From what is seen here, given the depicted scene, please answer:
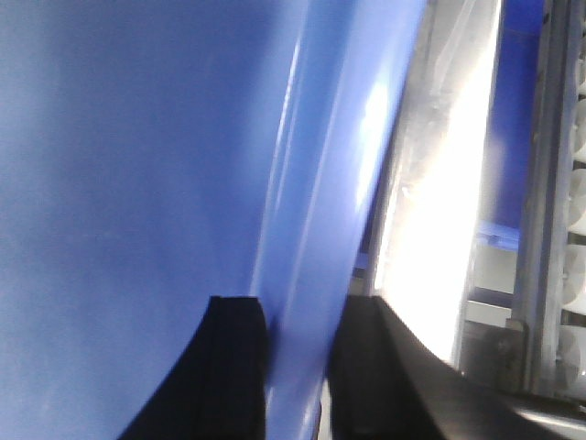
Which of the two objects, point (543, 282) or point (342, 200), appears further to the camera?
point (543, 282)

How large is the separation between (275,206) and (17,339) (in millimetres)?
106

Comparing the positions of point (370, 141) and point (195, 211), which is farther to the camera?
point (195, 211)

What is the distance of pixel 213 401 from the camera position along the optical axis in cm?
7.1

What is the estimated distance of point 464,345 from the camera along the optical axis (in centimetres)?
20.5

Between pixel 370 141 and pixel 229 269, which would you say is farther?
pixel 229 269

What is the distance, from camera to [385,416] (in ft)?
0.24

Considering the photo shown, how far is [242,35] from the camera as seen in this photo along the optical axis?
0.17m

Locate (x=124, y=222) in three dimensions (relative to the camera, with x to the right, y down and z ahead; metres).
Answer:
(-0.062, 0.006, 0.167)

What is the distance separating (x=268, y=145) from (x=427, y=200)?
0.238ft

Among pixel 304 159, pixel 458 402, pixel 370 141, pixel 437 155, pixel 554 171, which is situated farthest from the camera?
pixel 554 171

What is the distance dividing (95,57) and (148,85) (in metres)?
0.02

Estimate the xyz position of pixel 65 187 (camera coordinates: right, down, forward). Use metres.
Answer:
(-0.082, -0.006, 0.166)

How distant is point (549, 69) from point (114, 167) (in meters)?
0.25

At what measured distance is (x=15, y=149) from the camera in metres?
0.16

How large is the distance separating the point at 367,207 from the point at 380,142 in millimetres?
15

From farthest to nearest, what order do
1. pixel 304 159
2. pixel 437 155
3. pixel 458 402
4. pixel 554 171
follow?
pixel 554 171
pixel 437 155
pixel 304 159
pixel 458 402

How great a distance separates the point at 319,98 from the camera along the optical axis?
13.2 cm

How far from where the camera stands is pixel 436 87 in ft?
0.64

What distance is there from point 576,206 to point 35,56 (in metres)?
0.26

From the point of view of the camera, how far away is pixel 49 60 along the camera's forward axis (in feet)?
0.54

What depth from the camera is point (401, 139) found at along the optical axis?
0.624 ft

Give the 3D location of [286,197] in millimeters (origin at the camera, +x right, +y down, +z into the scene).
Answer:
(-2, -3, 154)
